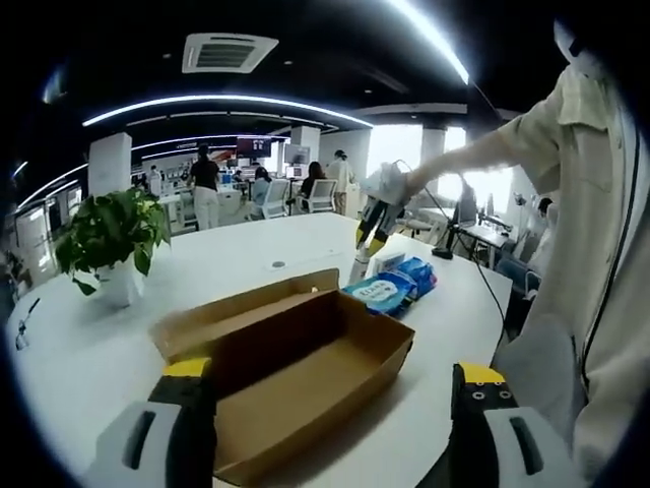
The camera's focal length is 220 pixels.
**Question:** Camera-to-point at (x=211, y=292) range (metres)?
**Answer:** 0.47

**Question:** Which would the camera see as farther away: the point at (x=226, y=135) or the point at (x=263, y=237)?
**Answer:** point at (x=226, y=135)

**Question:** Tell me if the point at (x=368, y=354) is beyond 0.65 m from the camera.
**Answer:** No.

**Question:** What depth does the camera see the point at (x=177, y=126) at (metres)?
**Answer:** 3.55

**Question:** how far away is the point at (x=192, y=225) from the camera in this shot
(in metres)
**Answer:** 2.46

**Question:** Between the point at (x=226, y=135) and the point at (x=192, y=225), what's the distance (metres)?
**Answer:** 4.45

